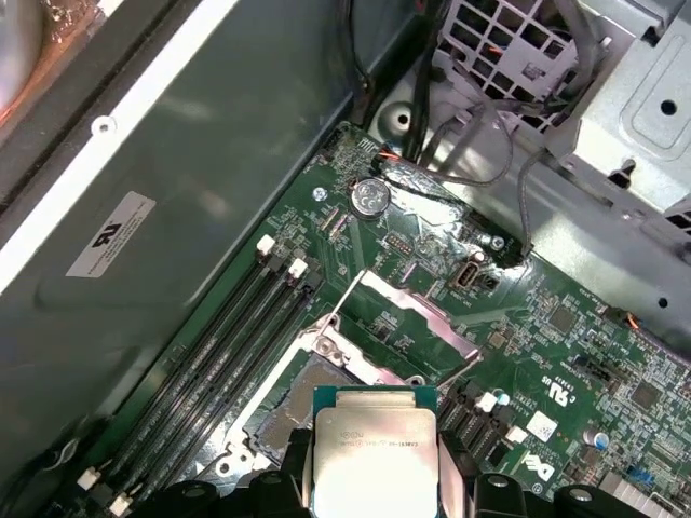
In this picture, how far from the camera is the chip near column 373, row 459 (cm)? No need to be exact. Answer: About 13 centimeters from the camera.
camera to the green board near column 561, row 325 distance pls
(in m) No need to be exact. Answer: I'd say 0.23 meters.
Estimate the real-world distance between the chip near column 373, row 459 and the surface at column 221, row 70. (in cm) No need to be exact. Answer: roughly 12 centimeters
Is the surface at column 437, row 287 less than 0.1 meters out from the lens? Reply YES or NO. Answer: NO
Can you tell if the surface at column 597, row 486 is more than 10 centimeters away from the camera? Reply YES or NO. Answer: YES
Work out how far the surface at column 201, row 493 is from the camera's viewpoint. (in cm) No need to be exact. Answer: Approximately 10 centimeters.
